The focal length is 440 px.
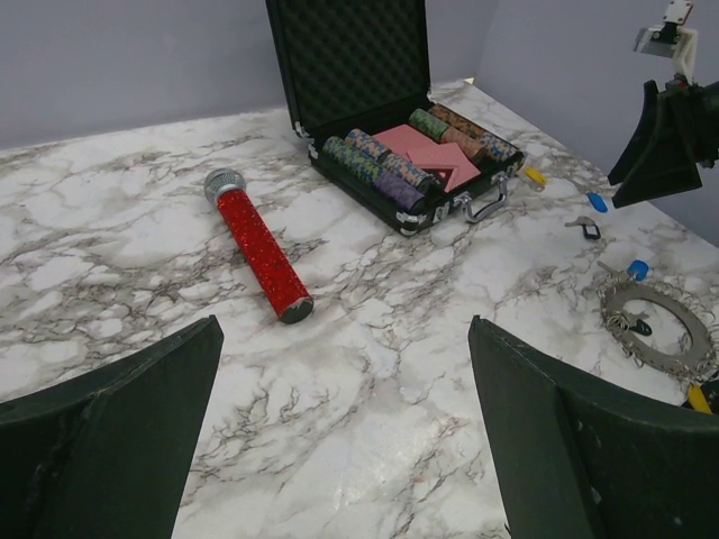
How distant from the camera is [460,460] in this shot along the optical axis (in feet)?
1.270

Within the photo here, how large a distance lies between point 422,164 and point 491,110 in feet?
1.111

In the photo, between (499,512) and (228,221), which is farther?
(228,221)

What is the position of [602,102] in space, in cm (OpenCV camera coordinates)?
(44.0, -31.5, 79.8)

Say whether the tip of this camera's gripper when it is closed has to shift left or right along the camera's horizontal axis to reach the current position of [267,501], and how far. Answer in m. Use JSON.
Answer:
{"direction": "left", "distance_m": 0.068}

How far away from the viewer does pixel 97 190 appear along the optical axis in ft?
1.808

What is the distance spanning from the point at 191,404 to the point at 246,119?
0.679 metres

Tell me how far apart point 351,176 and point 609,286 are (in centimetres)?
37.4

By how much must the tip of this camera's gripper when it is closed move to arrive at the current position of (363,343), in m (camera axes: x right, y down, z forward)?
(0.007, 0.052, 0.307)

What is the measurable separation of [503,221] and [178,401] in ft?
1.941

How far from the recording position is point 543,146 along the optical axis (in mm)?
818

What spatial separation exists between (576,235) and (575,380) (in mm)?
620

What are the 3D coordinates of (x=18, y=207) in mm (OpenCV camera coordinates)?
(-404, -79, 511)

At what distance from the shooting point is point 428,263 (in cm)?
55.3

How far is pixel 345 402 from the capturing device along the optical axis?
40.9 centimetres

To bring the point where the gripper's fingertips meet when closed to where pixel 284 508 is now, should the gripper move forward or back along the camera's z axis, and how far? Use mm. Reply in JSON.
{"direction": "forward", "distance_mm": 191}

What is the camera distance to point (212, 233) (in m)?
0.532

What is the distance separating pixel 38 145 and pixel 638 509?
0.749 metres

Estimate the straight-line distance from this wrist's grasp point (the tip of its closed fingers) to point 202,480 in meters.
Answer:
0.270

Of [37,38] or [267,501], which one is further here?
[37,38]

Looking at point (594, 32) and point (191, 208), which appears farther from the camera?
point (594, 32)

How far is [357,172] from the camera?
1.977 feet

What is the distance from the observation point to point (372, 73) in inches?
27.70

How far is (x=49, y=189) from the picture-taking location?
0.540 meters

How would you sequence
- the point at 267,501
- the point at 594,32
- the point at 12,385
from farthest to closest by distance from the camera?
the point at 594,32, the point at 12,385, the point at 267,501

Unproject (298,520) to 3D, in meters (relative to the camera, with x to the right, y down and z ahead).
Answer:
(-0.049, 0.189, 0.336)

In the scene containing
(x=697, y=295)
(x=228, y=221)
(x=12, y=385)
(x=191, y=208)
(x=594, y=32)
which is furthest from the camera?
(x=594, y=32)
